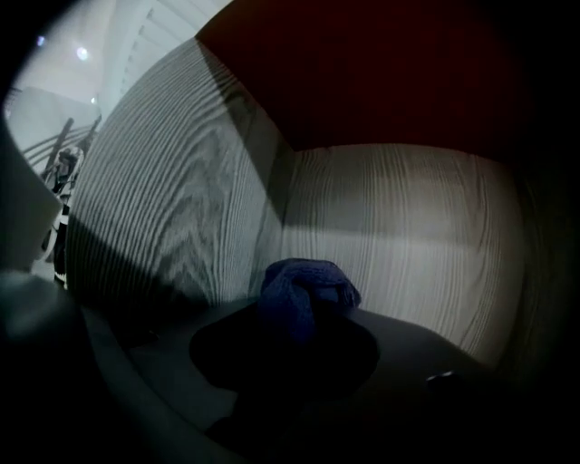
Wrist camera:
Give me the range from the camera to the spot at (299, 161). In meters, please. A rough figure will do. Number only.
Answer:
0.14
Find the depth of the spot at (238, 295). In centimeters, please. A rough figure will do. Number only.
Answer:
9
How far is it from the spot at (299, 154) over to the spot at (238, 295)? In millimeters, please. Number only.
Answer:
146
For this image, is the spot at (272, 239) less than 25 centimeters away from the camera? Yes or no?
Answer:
Yes.
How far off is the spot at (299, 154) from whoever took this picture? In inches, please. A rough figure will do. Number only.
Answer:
5
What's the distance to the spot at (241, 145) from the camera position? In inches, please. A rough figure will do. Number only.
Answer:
3
